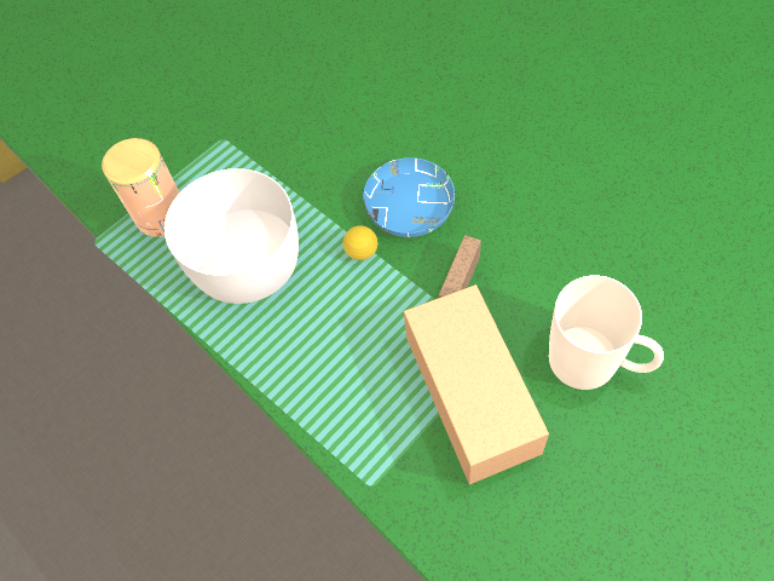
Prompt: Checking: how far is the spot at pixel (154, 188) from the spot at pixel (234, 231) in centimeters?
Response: 11.5 cm

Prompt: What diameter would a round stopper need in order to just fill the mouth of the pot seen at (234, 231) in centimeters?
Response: 14.5 cm

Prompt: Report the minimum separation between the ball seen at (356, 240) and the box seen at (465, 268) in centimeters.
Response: 10.0 cm

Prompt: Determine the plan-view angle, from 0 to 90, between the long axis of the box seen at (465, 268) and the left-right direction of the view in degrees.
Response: 67°

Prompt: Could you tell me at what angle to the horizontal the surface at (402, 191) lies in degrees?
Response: 0°

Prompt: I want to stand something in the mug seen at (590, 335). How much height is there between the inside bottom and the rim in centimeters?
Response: 11.4 cm

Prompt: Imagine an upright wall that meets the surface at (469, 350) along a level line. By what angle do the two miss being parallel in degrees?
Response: 90°

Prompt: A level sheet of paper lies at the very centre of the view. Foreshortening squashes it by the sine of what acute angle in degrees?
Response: 61°

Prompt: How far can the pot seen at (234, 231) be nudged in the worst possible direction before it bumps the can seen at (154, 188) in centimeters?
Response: 2.1 cm

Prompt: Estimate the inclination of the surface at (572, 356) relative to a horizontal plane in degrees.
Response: 89°

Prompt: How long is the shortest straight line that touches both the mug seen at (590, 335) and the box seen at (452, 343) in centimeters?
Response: 5.0 cm

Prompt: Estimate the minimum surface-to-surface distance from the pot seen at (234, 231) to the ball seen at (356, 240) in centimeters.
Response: 5.4 cm

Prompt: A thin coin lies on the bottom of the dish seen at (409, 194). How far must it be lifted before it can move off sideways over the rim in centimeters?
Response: 2.1 cm

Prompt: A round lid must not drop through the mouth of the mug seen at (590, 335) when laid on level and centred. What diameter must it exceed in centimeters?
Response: 8.9 cm

